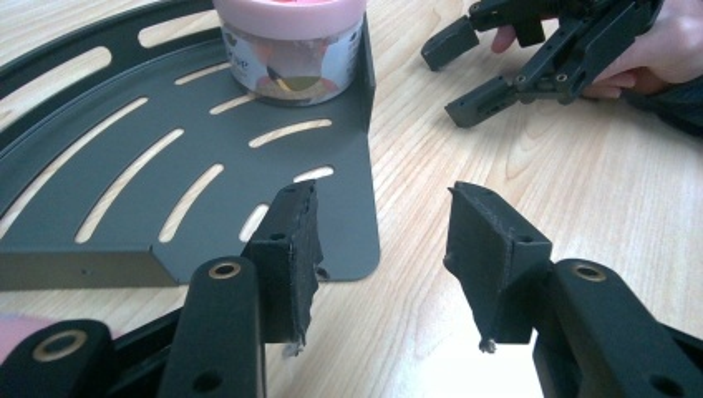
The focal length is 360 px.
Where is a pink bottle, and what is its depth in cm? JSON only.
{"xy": [290, 38], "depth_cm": 20.2}
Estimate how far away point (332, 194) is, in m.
0.209
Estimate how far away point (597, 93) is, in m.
0.270
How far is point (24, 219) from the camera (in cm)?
18.4
